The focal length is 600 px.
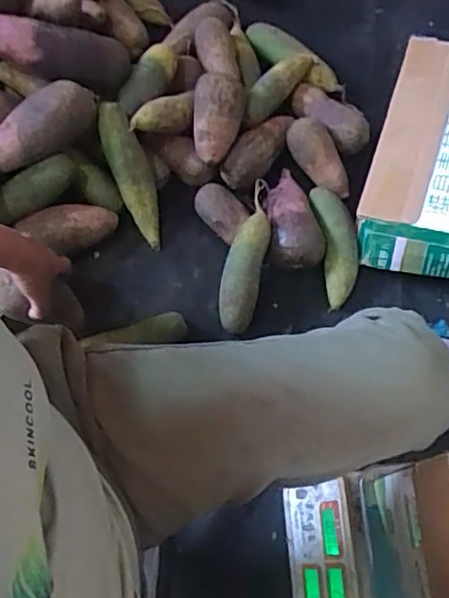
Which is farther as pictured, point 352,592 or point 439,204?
point 439,204

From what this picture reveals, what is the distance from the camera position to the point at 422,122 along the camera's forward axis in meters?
0.888

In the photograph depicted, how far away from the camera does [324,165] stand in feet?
3.074

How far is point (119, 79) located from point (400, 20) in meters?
0.531

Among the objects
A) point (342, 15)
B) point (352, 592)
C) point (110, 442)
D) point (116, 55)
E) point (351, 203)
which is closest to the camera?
point (110, 442)

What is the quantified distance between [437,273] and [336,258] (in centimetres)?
15.3

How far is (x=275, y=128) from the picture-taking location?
36.82 inches

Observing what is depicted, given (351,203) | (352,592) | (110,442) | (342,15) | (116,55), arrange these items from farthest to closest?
(342,15), (351,203), (116,55), (352,592), (110,442)

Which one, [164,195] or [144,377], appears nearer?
[144,377]

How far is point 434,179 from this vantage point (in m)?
0.886

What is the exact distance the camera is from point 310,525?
766mm

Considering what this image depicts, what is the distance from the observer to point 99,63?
2.766 feet

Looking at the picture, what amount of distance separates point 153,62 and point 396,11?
477mm

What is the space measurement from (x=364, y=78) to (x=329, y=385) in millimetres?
757

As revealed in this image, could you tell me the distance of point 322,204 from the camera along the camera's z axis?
3.047ft

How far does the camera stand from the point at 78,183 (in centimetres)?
88.6

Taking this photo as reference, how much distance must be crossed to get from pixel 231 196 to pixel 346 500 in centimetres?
46.8

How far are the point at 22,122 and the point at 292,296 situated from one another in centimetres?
45.2

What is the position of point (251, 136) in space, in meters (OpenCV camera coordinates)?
(0.042, -0.247, 0.909)

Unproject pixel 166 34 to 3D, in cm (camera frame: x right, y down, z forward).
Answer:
(-9.6, -44.1, 99.8)

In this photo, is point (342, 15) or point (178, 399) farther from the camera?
point (342, 15)

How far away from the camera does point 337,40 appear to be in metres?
1.045

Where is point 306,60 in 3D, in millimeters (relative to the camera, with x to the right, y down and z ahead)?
(134, -389, 972)
